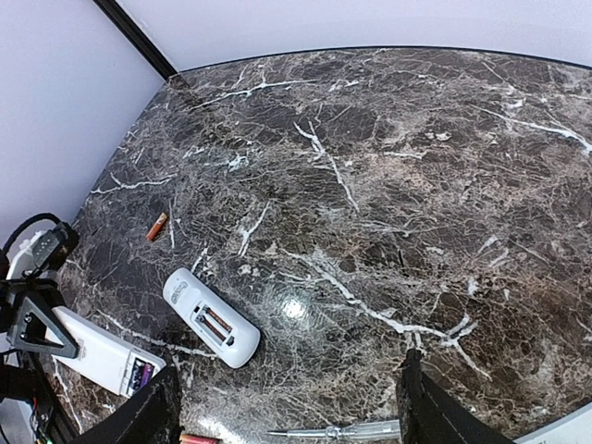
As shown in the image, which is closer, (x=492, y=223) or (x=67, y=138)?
(x=492, y=223)

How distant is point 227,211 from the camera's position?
384 millimetres

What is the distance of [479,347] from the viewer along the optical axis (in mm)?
204

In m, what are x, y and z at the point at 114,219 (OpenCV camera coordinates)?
(-0.303, -0.005, 0.500)

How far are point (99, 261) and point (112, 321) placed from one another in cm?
12.8

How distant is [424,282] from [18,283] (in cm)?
39.4

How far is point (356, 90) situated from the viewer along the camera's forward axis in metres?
0.392

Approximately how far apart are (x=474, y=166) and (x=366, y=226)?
0.415 feet

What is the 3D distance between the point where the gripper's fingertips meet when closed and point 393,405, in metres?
0.171

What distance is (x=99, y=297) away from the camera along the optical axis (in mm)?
423

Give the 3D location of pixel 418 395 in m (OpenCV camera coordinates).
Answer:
(0.037, 0.049, 0.075)

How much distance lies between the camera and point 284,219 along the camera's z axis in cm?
34.1

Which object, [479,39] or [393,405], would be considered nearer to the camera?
[393,405]

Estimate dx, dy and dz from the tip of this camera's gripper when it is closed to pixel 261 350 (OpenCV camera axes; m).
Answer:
(-0.025, 0.068, 0.189)

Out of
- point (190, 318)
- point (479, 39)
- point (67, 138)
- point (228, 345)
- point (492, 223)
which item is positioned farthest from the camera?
point (67, 138)

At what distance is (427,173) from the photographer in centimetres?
29.3

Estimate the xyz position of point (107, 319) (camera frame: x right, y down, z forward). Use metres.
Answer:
(-0.259, 0.140, 0.393)

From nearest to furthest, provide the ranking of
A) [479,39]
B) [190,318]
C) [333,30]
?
[190,318] < [479,39] < [333,30]

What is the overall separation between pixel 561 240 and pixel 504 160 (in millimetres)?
98

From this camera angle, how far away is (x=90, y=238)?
0.514 meters

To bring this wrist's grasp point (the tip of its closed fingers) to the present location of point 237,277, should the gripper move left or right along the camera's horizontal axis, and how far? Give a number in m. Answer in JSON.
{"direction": "left", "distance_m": 0.054}

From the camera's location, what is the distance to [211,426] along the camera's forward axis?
0.857 ft

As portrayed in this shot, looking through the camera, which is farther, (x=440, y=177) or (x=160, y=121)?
(x=160, y=121)

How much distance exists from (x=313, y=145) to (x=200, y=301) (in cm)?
22.1

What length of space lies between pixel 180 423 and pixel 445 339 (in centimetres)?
27.1

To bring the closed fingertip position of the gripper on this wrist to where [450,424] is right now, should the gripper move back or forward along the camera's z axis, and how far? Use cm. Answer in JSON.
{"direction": "back", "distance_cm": 3.7}

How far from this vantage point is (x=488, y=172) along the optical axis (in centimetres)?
26.3
